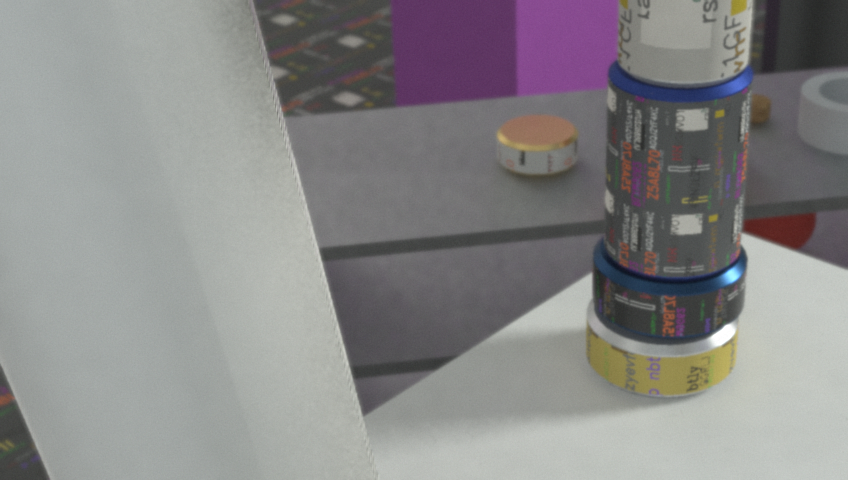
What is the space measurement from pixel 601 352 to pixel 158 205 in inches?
21.08

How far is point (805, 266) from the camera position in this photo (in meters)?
0.90

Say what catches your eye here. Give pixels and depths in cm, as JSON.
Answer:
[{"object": "can", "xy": [675, 175], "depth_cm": 71.7}]

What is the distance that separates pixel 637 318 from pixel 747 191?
68.3cm

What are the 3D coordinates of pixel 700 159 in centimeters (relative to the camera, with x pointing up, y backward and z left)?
(4.1, -71.3, -14.0)

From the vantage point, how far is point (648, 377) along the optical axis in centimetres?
76.9

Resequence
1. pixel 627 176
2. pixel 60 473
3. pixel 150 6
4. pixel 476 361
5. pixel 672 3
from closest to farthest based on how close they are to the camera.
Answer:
pixel 150 6, pixel 60 473, pixel 672 3, pixel 627 176, pixel 476 361

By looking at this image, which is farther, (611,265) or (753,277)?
(753,277)

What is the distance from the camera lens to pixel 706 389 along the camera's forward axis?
30.56 inches

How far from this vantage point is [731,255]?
2.472 feet

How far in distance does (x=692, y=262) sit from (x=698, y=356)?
0.183 feet

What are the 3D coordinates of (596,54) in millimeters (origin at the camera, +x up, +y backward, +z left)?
(417, -3172, -388)

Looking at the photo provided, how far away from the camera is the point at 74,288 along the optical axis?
0.28 m

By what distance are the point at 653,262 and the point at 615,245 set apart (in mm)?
25

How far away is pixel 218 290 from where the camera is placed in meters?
0.29

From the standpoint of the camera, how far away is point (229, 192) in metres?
0.28

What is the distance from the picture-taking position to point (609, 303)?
0.77 meters

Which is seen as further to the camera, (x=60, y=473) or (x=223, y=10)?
(x=60, y=473)
